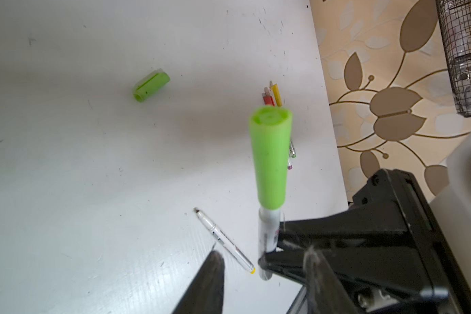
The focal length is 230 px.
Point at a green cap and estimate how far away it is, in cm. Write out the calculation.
Pixel: (154, 81)
Edges: (134, 97), (165, 72)
Size in pixels = √((165 - 134)² + (97 - 72)²) = 40 px
True size ≈ 4.0 cm
Depth = focal length × true size / size in pixels = 230 × 4.0 / 40 = 23.0 cm
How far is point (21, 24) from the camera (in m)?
0.17
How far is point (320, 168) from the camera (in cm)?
56.7
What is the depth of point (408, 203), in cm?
14.4
